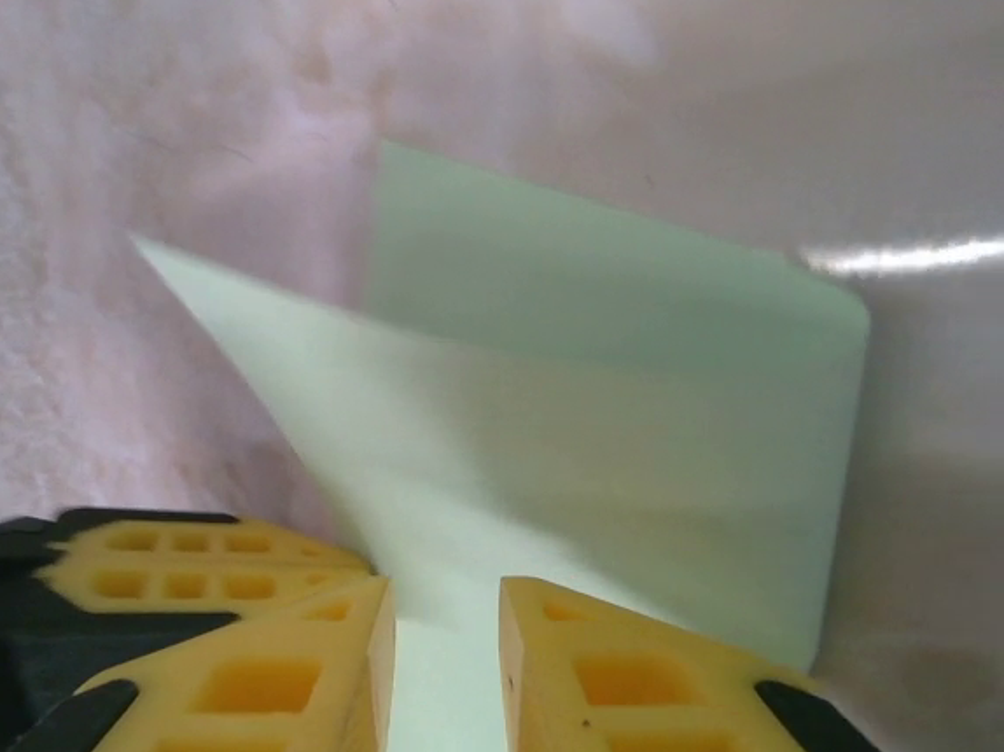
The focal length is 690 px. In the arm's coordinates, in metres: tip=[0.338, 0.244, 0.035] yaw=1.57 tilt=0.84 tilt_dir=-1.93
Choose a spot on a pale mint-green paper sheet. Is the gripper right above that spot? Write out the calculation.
Pale mint-green paper sheet: at (590, 397)
Where the gripper would land: (566, 545)
Offset right in the picture ≈ 0.004 m
Offset up in the picture ≈ 0.025 m
Picture right, in the arm's axes = (cos(yaw), sin(yaw)) = (cos(1.57), sin(1.57)) = (0.001, 1.000)
Picture up, in the arm's axes = (-sin(yaw), cos(yaw)) = (-1.000, 0.001)
Move = offset right · picture right + offset up · picture up = 0.004 · (0.001, 1.000) + 0.025 · (-1.000, 0.001) = (-0.025, 0.004) m
New position = tip + move = (0.338, 0.244) + (-0.025, 0.004) = (0.313, 0.248) m
Length of the move = √((-0.025)² + 0.004²) = 0.025 m
Lined up (within 0.02 m)? 0.025 ≥ 0.02, so no
